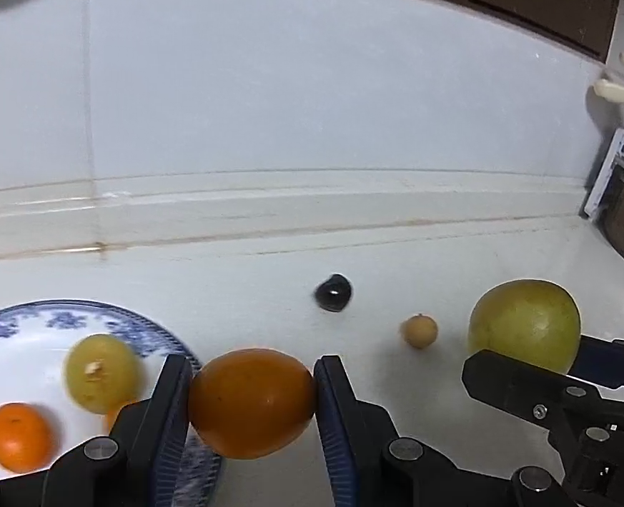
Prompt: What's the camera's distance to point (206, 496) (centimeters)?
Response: 19.7 centimetres

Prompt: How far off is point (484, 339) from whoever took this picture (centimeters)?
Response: 16.5 centimetres

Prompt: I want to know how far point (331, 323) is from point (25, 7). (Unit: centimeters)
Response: 34.3 centimetres

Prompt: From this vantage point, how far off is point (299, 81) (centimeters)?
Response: 36.3 centimetres

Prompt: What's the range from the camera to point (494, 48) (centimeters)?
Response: 41.5 centimetres

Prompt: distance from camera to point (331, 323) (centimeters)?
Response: 34.5 centimetres

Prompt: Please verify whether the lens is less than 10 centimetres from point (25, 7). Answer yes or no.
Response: no

